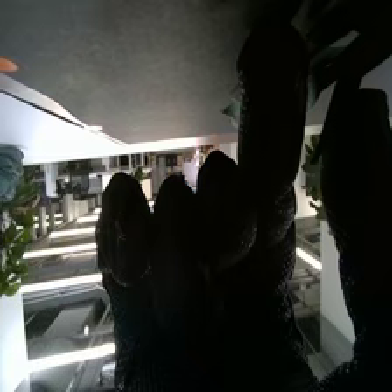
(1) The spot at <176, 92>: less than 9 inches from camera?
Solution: Yes
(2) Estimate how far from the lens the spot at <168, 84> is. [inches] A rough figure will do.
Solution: 5 inches
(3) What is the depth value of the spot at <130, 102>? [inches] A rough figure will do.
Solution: 5 inches
